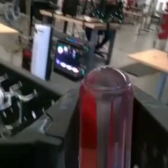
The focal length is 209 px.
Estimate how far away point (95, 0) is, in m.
3.42
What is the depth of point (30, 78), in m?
0.22
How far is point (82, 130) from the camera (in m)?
0.09
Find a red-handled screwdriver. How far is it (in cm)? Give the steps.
Pixel: (105, 107)
Endpoints: (79, 121), (132, 121)
Span in pixels = 132 − 79 = 53 px
True span ≈ 2.2 cm
Depth = focal length × true span / span in pixels = 209 × 2.2 / 53 = 8.7 cm
